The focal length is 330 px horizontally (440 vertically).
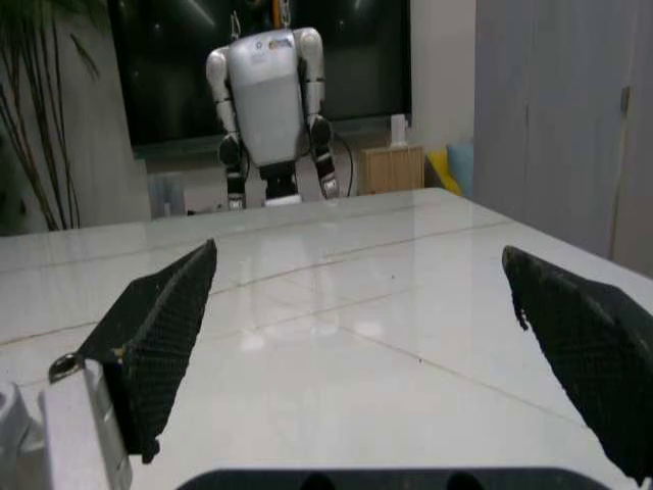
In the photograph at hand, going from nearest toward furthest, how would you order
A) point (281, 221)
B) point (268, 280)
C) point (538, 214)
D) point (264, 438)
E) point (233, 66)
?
point (264, 438), point (268, 280), point (281, 221), point (233, 66), point (538, 214)

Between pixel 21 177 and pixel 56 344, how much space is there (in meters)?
2.970

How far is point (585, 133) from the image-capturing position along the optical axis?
1.019m

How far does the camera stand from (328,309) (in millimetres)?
342

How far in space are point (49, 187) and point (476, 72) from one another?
284.0cm

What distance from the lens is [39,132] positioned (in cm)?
223.2

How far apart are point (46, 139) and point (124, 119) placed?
1.637 feet

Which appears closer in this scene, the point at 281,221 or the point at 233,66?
the point at 281,221

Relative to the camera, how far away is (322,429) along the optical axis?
203mm

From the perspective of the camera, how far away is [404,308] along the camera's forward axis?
1.076 ft

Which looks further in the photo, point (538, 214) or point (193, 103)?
point (193, 103)

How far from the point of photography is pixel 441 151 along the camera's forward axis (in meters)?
2.470

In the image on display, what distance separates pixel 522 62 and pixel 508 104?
0.463 feet

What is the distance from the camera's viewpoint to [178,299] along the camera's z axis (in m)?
0.091

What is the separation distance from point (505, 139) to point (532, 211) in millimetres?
288

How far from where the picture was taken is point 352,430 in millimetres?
199

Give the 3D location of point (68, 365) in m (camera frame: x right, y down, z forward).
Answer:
(-0.053, 0.019, 0.067)

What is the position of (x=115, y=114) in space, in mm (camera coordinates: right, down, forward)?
(-1549, -723, 2405)

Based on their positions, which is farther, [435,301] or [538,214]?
[538,214]

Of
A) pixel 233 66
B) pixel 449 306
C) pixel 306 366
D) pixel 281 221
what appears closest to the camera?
pixel 306 366

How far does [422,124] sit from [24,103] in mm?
2770

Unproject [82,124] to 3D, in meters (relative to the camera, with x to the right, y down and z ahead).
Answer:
(-1.802, -0.674, 2.406)

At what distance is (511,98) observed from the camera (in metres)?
1.366
